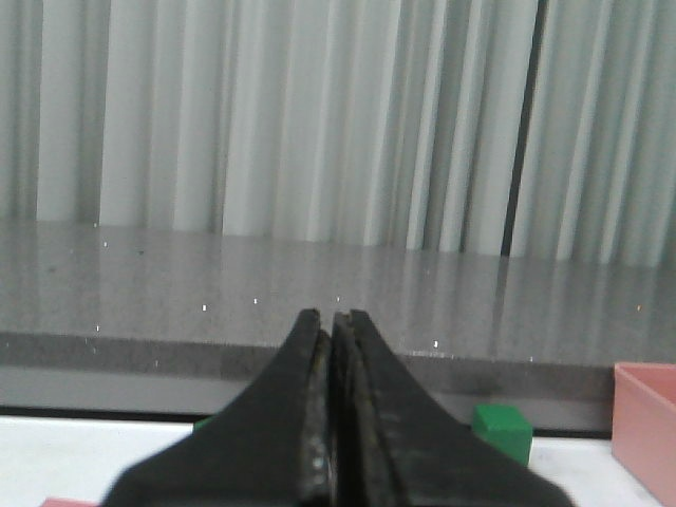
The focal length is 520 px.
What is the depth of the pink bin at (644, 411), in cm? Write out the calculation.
True span ≈ 13.0 cm
Opposite edges: (644, 363), (644, 485)
Apparent span = 485 − 363 = 122 px
Distance from the camera = focal length × true span / apparent span = 520 × 13.0 / 122 = 55.4 cm
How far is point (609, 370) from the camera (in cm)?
60.6
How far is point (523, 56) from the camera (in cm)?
116.3
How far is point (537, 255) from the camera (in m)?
1.262
